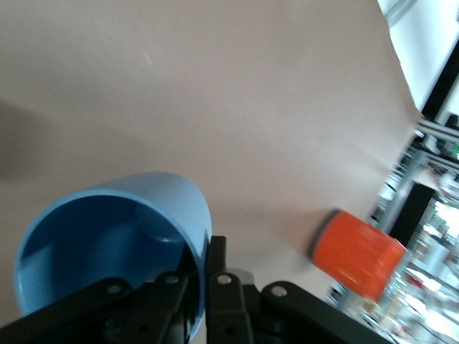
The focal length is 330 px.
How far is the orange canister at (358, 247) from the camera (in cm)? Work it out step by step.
Real size ≈ 17.1 cm
Opposite edges: (339, 282), (370, 226)
Size in the image = √((370 - 339)² + (282 - 226)²) = 64 px
Distance from the camera = focal length × real size / size in the image = 330 × 17.1 / 64 = 88.2 cm
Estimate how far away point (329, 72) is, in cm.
59.5
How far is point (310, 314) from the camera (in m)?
0.10
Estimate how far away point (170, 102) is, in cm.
35.3
